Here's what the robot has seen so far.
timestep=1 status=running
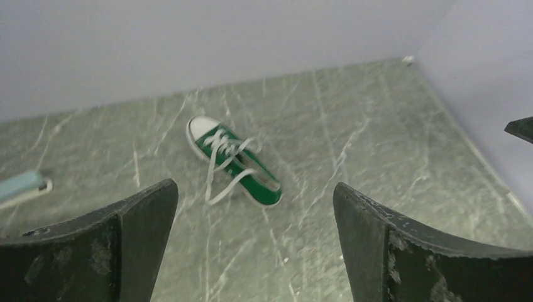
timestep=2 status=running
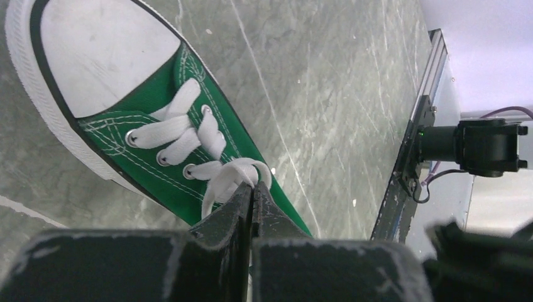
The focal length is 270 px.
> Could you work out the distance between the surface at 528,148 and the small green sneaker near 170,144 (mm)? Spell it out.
Four hundred sixty-five millimetres.
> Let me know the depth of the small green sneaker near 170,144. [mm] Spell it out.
One hundred forty millimetres.
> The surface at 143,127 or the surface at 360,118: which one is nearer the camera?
The surface at 143,127.
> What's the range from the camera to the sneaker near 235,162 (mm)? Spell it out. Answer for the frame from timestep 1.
Five hundred forty-five millimetres.
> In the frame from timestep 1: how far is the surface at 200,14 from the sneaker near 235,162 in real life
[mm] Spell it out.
Two hundred ninety-nine millimetres.
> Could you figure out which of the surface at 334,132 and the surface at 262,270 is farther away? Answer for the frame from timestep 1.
The surface at 334,132.
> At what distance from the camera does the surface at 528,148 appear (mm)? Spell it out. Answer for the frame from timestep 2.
Three hundred sixty-five millimetres.
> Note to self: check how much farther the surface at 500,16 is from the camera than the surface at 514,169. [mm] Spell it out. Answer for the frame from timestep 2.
One hundred sixty-three millimetres.
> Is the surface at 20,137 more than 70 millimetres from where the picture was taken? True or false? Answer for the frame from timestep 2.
True.
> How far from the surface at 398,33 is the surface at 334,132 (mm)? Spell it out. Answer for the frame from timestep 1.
Three hundred sixty-six millimetres.
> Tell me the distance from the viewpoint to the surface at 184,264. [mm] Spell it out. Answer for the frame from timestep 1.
Four hundred eighty-seven millimetres.
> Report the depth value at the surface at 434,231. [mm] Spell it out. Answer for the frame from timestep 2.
One hundred sixty millimetres.
